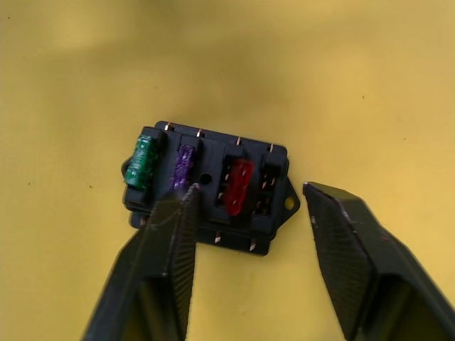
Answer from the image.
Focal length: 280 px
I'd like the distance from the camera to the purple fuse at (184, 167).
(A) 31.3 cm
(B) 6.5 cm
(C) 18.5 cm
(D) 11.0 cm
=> D
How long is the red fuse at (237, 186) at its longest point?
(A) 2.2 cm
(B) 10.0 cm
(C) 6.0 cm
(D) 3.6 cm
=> A
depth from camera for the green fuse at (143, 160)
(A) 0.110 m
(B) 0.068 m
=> A
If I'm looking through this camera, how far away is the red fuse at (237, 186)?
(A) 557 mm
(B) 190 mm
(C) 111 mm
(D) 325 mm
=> C
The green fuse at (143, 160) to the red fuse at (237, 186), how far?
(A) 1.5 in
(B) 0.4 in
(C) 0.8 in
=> A
